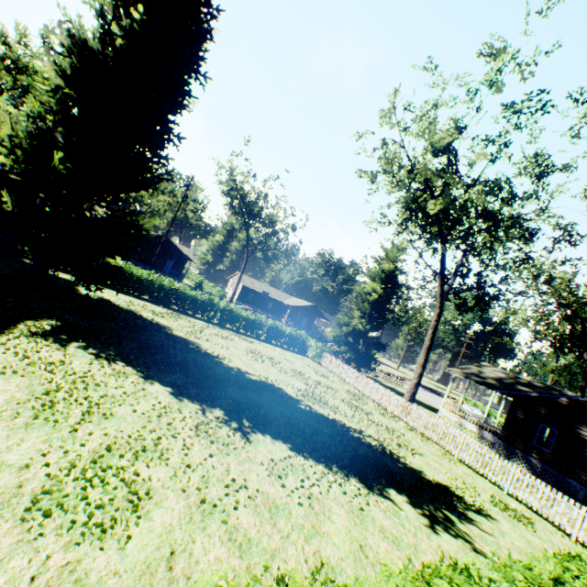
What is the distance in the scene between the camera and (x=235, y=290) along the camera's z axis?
46.6m

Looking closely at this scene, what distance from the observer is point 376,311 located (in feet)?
114

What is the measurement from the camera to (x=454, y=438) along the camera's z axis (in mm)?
16438

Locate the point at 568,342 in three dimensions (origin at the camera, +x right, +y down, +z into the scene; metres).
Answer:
(35.89, 6.41, 38.34)

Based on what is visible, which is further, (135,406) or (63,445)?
(135,406)

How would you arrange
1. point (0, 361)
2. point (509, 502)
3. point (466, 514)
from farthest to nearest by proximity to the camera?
point (509, 502)
point (466, 514)
point (0, 361)

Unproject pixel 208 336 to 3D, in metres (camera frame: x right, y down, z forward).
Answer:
(-5.81, 2.92, 20.09)

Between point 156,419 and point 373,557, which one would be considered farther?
point 156,419

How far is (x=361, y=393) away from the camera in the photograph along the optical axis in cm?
2291

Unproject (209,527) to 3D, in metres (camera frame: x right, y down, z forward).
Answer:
(-1.45, 4.05, 5.07)

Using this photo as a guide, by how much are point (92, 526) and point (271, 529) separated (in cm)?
307

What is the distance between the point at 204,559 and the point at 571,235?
68.0 feet

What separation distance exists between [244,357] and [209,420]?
387 inches

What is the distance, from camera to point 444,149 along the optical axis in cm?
1802

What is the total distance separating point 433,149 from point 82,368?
21.7m

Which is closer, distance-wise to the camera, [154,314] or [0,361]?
[0,361]

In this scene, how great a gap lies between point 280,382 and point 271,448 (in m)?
7.54

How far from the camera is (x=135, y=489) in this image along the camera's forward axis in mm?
5152

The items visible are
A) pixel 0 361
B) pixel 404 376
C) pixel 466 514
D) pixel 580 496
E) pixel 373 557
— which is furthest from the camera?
pixel 404 376

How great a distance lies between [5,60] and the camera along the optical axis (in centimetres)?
2856

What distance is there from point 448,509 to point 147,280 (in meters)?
23.1

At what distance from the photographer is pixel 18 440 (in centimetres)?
516

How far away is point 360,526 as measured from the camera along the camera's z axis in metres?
6.84
